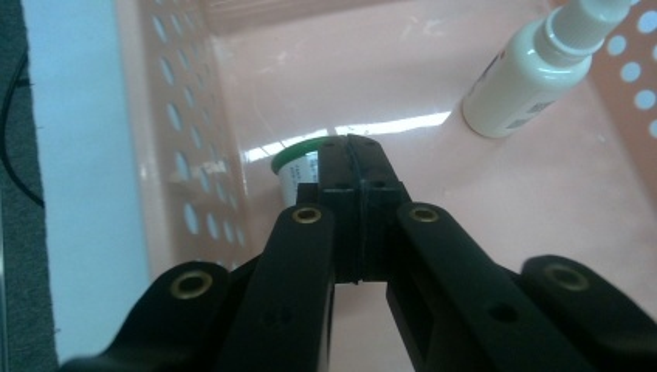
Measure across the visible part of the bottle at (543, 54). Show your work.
Physical size ≈ 3.0 cm
Edges: (521, 27), (571, 87)
Apparent size = sqrt((571 - 521)^2 + (87 - 27)^2) = 78 px
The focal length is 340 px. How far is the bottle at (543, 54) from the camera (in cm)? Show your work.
Depth = focal length * physical size / apparent size = 340 * 3.0 / 78 = 13.1 cm
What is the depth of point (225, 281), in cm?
6.2
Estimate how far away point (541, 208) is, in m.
0.165
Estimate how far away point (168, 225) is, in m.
0.082
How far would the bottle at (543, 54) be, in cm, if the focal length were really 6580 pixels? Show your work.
Depth = focal length * physical size / apparent size = 6580 * 3.0 / 78 = 253.1 cm
